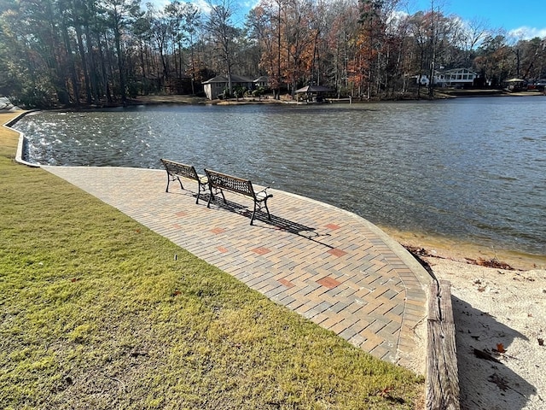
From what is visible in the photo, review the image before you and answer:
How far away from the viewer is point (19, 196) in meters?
7.61

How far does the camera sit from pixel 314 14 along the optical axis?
5888 cm

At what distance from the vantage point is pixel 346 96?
5759cm

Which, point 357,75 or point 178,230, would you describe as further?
point 357,75

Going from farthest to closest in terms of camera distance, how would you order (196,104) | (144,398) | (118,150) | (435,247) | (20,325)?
1. (196,104)
2. (118,150)
3. (435,247)
4. (20,325)
5. (144,398)

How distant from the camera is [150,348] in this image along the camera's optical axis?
3137mm

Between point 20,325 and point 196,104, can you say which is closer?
point 20,325

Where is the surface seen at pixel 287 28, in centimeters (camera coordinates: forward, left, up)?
(5841, -261, 3079)

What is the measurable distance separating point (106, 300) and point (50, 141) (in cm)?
2021

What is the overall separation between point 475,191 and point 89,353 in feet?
35.7

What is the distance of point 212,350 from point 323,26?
70069 mm

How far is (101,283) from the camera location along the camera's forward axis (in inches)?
164

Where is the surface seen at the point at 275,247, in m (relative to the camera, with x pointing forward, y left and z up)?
(5.57, -0.04, -0.70)

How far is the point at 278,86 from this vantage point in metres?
57.3

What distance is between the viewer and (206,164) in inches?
561

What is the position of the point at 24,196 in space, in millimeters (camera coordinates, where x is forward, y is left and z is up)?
(7656, 5698, 186)

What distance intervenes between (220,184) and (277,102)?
48.3 metres

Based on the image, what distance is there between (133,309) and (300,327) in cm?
185

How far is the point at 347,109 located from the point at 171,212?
35.8 meters

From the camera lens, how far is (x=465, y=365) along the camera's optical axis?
3.17 meters

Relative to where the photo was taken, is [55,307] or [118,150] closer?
[55,307]

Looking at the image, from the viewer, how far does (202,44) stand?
246 feet

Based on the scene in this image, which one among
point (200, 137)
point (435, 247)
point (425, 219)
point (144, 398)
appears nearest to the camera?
point (144, 398)
